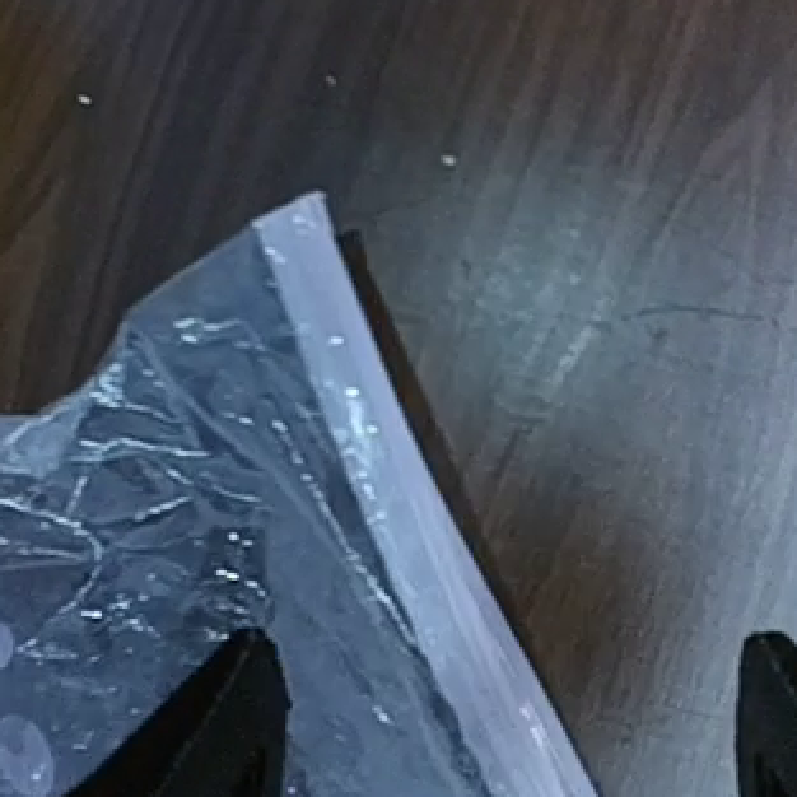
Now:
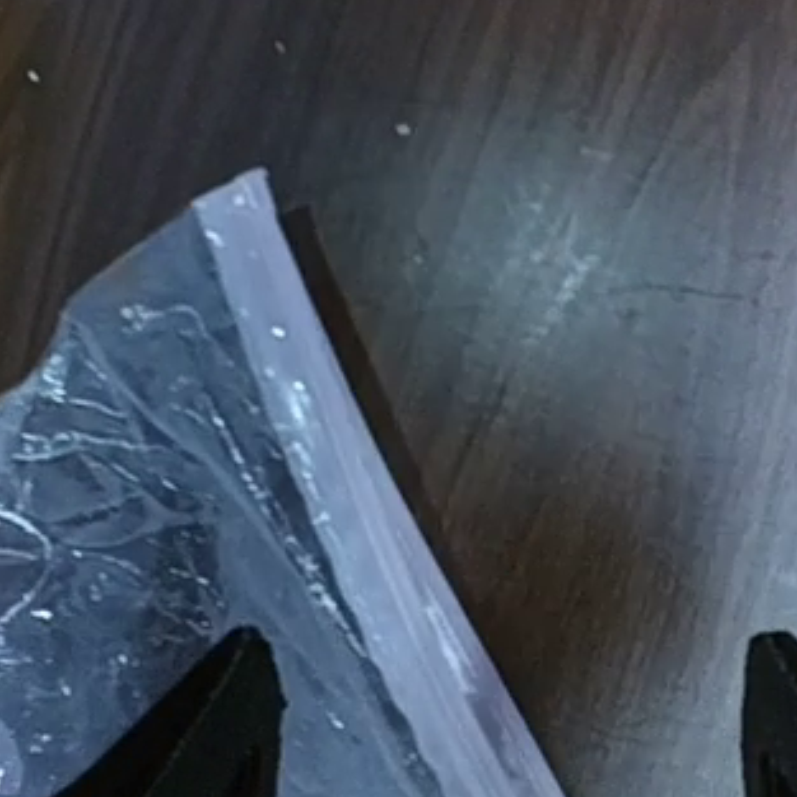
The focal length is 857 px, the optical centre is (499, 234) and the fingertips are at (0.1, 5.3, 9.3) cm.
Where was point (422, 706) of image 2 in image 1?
[468, 697]
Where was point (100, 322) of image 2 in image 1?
[158, 332]
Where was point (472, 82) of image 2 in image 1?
[514, 118]
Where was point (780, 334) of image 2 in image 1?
out of view
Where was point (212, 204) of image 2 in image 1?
[271, 224]
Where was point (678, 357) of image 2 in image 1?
[704, 373]
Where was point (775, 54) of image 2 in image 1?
[793, 95]
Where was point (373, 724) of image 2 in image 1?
[420, 716]
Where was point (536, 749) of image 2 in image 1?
[567, 743]
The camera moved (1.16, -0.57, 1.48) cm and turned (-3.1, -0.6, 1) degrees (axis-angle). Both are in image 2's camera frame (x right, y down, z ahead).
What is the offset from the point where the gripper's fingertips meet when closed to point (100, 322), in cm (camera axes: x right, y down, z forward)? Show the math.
In image 1: (158, 332)
Lens distortion: too large to triangulate
Estimated depth ~ 20.4 cm
Right of the camera ~ -10.3 cm
Down from the camera ~ 2.2 cm
Offset = (right, down, depth) - fingertips = (-10.3, 2.2, 20.4) - (0.1, 5.3, 9.3) = (-10.4, -3.1, 11.1) cm
If I closed now, would that point be between the fingertips? no
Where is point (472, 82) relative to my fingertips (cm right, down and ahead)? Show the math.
In image 1: (514, 118)
Lens distortion: small
Corrected for the turn = (514, 118) rotated by (3.1, 0.6, -1) degrees = (521, 70)
Parallax in x = 521 - 472 = 49 px
Pixels from centre = 521 - 499 = 22 px
Depth = (focal length * move right - pixels from centre * move ahead) / parallax = (857 * 1.16 - 22 * 1.48) / 49 = (994.12 - 32.56) / 49 = 961.56 / 49 = 19.6 cm
Right of the camera = (x - centre x) * depth / focal length = (472 - 499) * 19.6 / 857 = -0.6 cm
Down from the camera = (y - centre y) * depth / focal length = (82 - 234) * 19.6 / 857 = -3.5 cm
Offset = (right, down, depth) - fingertips = (-0.6, -3.5, 19.6) - (0.1, 5.3, 9.3) = (-0.7, -8.8, 10.3) cm
If I closed now, would that point be between the fingertips? no
